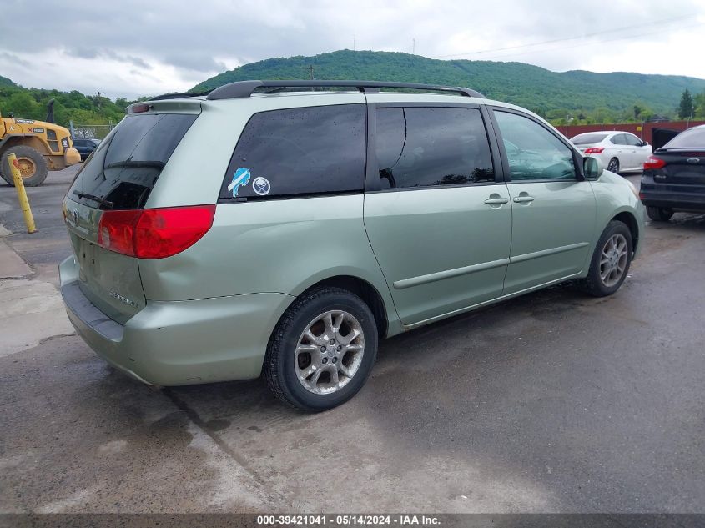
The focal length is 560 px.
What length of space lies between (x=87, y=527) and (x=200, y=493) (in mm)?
467

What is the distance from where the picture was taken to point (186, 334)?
269 cm

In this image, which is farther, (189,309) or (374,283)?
(374,283)

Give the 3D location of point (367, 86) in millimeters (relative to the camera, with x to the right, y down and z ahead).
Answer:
(93, -1098, 3469)

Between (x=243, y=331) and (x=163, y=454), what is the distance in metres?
0.75

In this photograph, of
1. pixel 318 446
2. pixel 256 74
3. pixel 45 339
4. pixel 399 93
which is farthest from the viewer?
pixel 256 74

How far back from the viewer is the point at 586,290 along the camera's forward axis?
203 inches

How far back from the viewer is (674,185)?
8250mm

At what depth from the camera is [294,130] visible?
307cm

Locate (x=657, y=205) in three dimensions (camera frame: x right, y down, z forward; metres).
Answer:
(4.67, -0.89, 8.58)

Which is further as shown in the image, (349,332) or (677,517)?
(349,332)

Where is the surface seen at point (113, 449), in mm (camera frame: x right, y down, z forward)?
(-1235, 956, 2896)

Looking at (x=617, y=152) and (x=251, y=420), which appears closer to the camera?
(x=251, y=420)

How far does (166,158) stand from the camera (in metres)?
2.78

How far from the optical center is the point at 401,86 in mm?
3658

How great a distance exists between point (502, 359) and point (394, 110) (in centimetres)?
186

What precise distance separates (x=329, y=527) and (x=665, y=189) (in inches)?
315

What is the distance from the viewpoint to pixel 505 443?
2904 mm

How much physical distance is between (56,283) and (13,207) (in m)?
7.34

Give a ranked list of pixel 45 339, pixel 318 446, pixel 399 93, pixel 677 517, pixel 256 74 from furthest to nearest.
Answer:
pixel 256 74
pixel 45 339
pixel 399 93
pixel 318 446
pixel 677 517

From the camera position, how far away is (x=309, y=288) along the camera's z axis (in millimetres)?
3055

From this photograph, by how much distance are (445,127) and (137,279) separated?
7.31 feet

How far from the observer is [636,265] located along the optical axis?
642cm
